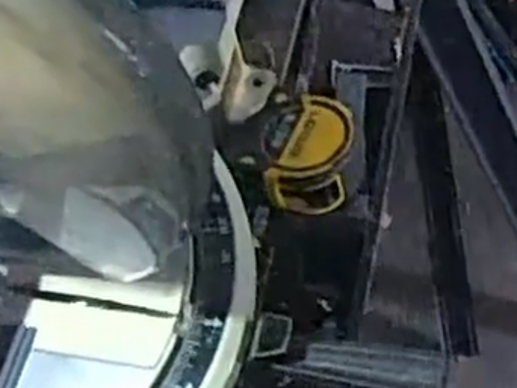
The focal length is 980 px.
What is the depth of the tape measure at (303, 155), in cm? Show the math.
Edges: (309, 94), (309, 215)
Physical size ≈ 8.0 cm
Size in pixels = 215 − 94 = 121 px
Distance from the camera = focal length × physical size / size in pixels = 980 × 8.0 / 121 = 64.8 cm
